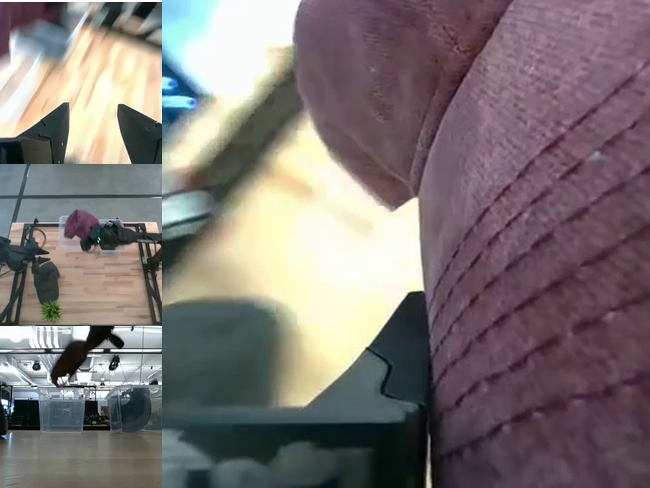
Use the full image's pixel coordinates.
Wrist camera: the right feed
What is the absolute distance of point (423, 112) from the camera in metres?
0.106

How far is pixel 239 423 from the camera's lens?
35 mm

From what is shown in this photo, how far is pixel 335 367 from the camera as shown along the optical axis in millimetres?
422

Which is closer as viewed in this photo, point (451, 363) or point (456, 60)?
point (451, 363)

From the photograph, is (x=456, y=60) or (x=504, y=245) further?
(x=456, y=60)

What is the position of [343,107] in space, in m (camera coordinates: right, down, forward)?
(-0.018, -0.038, 0.123)

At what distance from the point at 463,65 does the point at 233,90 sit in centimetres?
64.2

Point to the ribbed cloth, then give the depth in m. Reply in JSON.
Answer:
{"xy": [459, 327], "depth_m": 0.068}

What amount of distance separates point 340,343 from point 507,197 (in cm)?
38.8

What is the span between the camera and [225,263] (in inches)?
20.66

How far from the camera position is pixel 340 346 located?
0.430 metres

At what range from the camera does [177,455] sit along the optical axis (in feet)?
0.111

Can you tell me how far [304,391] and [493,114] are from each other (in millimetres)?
400

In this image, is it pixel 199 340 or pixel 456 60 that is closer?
pixel 456 60

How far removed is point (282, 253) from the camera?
50.2 centimetres

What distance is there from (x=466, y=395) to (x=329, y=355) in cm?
38.6

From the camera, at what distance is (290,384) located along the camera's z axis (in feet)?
1.409

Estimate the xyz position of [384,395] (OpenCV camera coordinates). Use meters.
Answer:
(-0.003, 0.021, 0.060)
